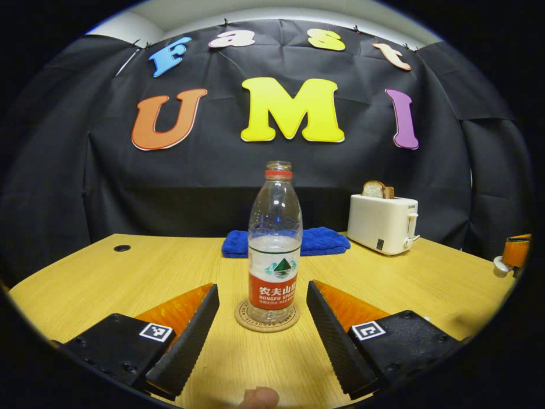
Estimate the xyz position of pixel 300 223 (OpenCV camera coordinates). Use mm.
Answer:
(27, 21, 180)

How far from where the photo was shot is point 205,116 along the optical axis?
528mm

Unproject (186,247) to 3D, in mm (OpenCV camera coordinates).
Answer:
(-229, 129, 445)

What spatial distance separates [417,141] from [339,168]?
0.383 meters

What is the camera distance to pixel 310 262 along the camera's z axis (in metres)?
0.381

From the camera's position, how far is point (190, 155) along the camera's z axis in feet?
1.714

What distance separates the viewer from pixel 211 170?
0.529 meters

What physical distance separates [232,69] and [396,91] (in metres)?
0.652

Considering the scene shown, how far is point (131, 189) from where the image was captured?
0.504 m

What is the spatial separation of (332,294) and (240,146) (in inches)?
20.45

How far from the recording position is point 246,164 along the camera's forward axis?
536 millimetres

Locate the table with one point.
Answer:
(418,281)

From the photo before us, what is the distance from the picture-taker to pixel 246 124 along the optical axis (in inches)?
21.10

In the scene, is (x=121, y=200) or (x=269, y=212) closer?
(x=269, y=212)

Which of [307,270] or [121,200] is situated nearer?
[307,270]

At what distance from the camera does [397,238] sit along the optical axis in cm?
37.2

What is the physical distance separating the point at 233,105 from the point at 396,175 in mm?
642

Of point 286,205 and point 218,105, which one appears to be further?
point 218,105
